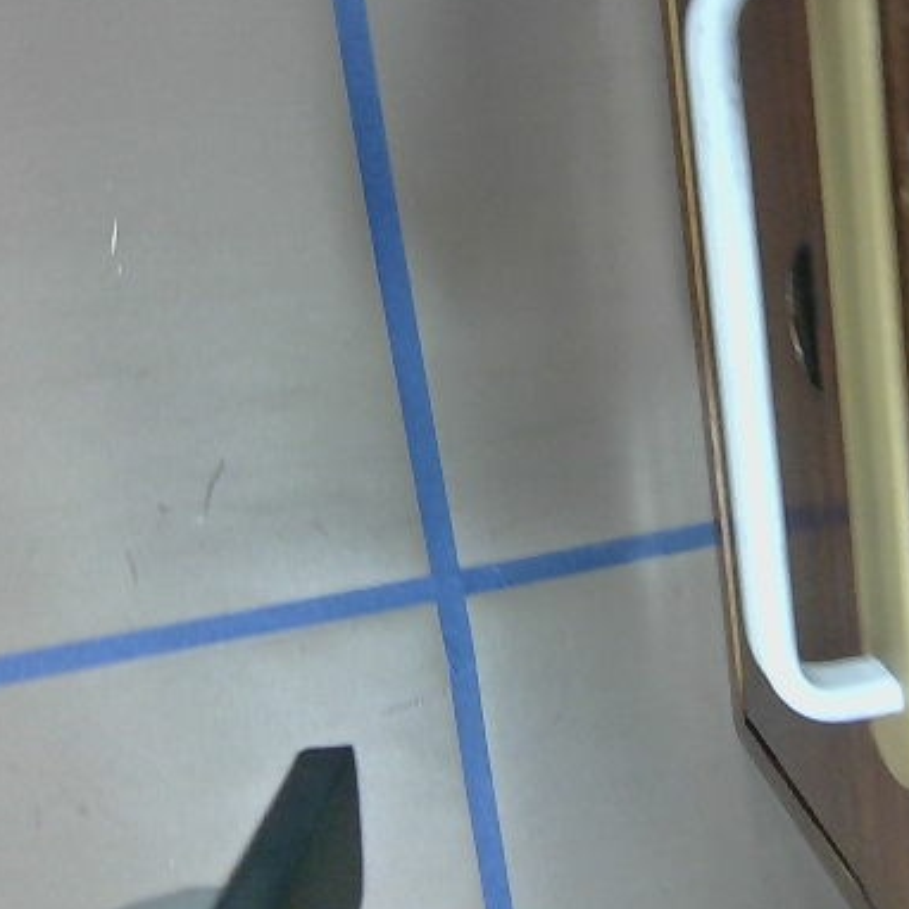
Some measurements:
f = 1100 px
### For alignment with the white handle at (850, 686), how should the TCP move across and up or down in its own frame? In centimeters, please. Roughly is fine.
Right: 4 cm, then down: 2 cm

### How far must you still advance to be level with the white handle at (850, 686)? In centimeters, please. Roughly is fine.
About 8 cm

